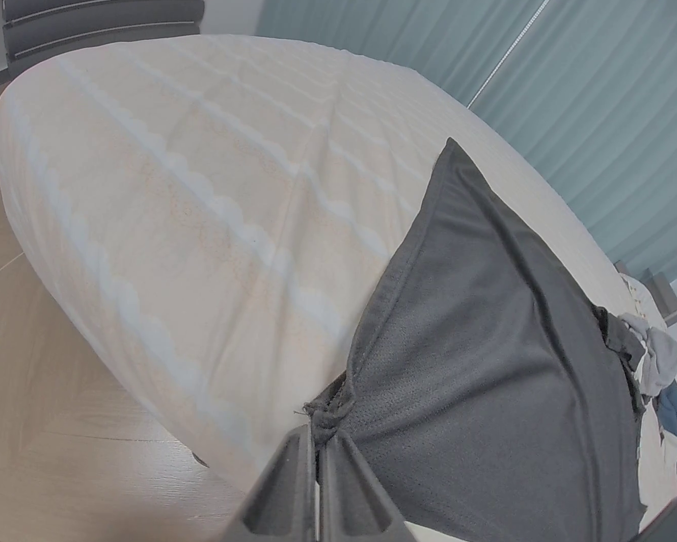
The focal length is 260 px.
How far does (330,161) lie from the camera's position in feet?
0.74

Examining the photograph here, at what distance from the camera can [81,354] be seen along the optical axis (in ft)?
1.13

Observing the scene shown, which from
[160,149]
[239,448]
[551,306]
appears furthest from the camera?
[551,306]

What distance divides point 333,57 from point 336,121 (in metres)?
0.41

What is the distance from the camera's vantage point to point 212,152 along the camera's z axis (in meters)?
0.17

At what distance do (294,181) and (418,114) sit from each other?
43.5cm

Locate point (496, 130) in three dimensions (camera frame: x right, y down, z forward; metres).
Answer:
(0.881, -0.788, 1.274)

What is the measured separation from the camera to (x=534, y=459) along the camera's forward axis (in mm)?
133

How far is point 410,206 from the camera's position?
9.38 inches

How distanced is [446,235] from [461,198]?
87 mm

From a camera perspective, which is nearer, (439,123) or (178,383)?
(178,383)

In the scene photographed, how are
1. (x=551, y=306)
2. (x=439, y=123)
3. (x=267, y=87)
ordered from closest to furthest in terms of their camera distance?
(x=551, y=306) < (x=267, y=87) < (x=439, y=123)

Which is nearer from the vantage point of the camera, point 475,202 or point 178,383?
point 178,383

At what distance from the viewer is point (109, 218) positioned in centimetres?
11.5

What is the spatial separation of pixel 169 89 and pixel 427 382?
0.33 metres

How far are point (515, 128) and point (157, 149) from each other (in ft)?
5.49

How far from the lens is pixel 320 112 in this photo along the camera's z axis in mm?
282

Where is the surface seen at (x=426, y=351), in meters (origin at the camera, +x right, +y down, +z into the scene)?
(0.049, 0.044, 0.139)

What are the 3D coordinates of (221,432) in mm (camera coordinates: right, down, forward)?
(-51, 71, 97)

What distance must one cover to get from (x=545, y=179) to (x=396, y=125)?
1439 millimetres

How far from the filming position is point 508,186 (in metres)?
0.49

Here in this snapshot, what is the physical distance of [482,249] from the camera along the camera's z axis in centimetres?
23.6

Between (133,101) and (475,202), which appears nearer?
(133,101)
